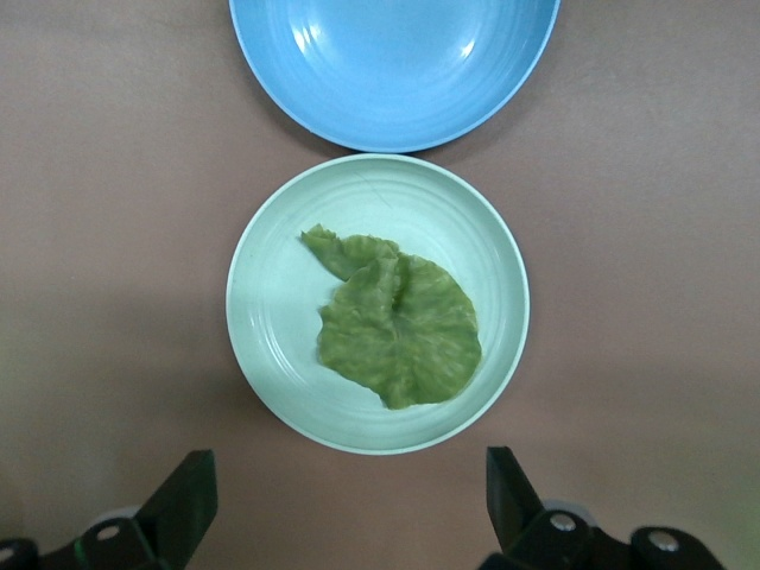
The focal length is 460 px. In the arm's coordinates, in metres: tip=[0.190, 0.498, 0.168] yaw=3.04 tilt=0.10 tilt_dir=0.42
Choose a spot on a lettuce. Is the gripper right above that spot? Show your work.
Lettuce: pixel (399, 321)
Where the gripper would land: (383, 339)
Offset right in the picture: about 0.011 m
Offset up in the picture: about 0.012 m
Picture right, in the arm's axes = (cos(yaw), sin(yaw)) = (cos(3.04), sin(3.04)) = (-0.995, 0.101)
Picture up, in the arm's axes = (-sin(yaw), cos(yaw)) = (-0.101, -0.995)
Move = offset right * picture right + offset up * picture up = 0.011 * (-0.995, 0.101) + 0.012 * (-0.101, -0.995) = (-0.012, -0.011) m
Target = tip + move = (0.190, 0.498) + (-0.012, -0.011) = (0.178, 0.487) m
Length of the move = sqrt((-0.012)^2 + (-0.011)^2) = 0.016 m
Lined up (within 0.02 m)? 0.016 < 0.02, so yes
